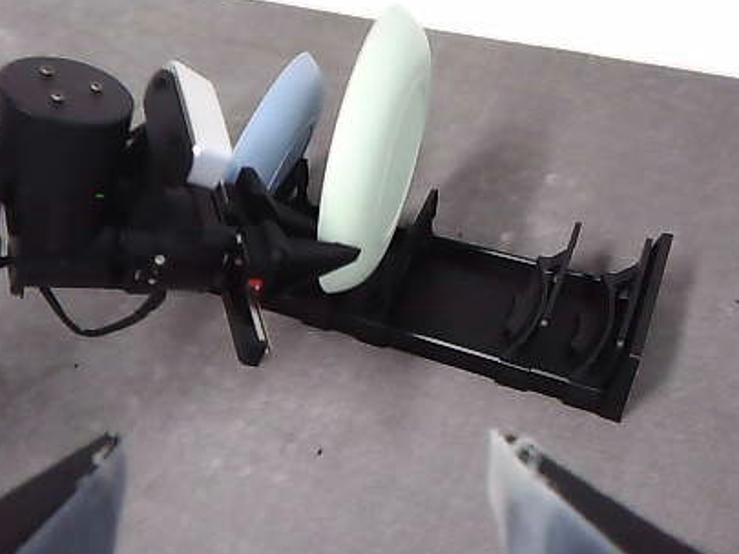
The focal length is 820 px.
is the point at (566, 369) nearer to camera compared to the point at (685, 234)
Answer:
Yes.
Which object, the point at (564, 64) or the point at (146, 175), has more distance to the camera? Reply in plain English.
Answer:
It would be the point at (564, 64).
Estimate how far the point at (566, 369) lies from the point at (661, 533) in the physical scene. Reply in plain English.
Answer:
They're about 0.523 m apart.
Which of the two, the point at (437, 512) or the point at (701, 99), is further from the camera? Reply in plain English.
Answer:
It's the point at (701, 99).
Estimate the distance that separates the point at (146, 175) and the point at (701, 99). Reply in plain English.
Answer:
It comes to 0.585 m.
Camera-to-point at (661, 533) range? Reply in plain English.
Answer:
It's roughly 0.099 m from the lens.
